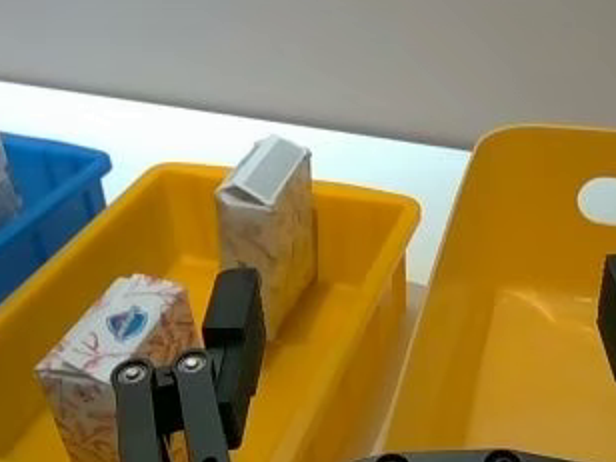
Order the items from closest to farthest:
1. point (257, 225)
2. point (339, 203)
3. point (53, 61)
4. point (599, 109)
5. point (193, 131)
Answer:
point (257, 225), point (339, 203), point (599, 109), point (193, 131), point (53, 61)

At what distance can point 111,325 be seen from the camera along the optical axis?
336 millimetres

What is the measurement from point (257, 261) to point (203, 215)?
0.329ft

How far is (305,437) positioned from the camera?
329 millimetres

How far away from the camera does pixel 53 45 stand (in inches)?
30.58

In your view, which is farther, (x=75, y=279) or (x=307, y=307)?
(x=307, y=307)

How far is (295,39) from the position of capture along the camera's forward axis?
665mm

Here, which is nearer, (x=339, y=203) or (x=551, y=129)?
(x=551, y=129)

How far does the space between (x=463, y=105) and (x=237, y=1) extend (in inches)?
8.23

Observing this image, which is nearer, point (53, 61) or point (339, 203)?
point (339, 203)

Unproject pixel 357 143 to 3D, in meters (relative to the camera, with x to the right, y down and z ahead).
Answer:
(0.043, -0.076, 0.680)

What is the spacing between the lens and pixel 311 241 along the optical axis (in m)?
0.485

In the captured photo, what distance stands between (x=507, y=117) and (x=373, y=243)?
211 mm

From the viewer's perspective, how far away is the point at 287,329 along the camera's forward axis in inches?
18.91

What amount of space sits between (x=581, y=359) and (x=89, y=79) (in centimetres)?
54.9

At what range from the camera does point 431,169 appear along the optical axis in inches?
25.21

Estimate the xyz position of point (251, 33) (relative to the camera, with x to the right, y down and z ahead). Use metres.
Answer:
(-0.048, -0.170, 0.679)

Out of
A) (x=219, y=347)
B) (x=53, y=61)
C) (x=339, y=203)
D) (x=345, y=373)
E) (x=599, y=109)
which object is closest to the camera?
(x=219, y=347)

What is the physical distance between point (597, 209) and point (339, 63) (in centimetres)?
24.4

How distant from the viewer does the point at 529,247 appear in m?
0.471

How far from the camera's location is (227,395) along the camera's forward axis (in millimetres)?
162

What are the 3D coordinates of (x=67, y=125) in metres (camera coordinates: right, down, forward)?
(-0.217, -0.097, 0.741)

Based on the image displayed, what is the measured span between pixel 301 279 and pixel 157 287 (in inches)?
5.74
